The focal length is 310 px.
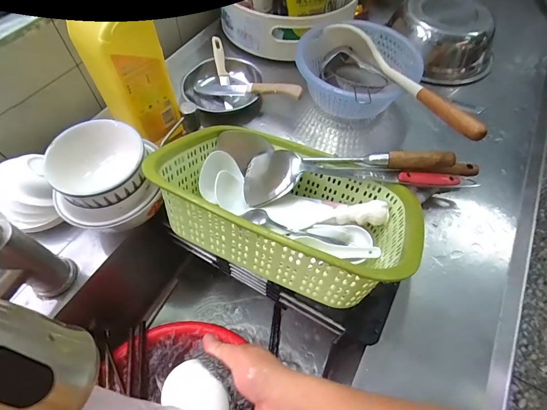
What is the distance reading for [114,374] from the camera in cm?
44.6

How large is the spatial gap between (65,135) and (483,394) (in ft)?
1.84

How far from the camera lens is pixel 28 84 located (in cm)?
46.0

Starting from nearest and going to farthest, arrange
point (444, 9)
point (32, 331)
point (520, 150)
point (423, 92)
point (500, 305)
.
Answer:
1. point (32, 331)
2. point (500, 305)
3. point (423, 92)
4. point (520, 150)
5. point (444, 9)

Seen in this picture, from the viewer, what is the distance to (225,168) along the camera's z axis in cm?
49.2

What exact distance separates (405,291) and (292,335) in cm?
24.0

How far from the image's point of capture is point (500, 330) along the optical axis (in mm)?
381

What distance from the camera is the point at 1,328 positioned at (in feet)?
0.39

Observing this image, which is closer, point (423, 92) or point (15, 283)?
point (15, 283)

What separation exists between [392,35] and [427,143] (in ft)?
0.69

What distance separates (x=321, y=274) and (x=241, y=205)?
19.9 cm

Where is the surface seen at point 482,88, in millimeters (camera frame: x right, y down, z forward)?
(419, -235, 632)

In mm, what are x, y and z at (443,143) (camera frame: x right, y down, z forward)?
(302, -109, 557)

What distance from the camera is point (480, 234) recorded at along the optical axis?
0.45m

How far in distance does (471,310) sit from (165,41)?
733 mm

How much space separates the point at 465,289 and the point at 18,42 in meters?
0.68

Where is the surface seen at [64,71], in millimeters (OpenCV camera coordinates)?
(-322, -206, 484)

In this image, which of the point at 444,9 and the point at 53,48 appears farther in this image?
the point at 444,9

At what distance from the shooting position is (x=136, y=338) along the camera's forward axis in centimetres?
47.4

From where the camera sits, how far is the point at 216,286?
617 mm

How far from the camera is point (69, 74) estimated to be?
1.613 ft

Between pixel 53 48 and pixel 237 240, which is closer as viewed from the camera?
pixel 237 240

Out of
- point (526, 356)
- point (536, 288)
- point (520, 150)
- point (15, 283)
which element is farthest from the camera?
point (536, 288)
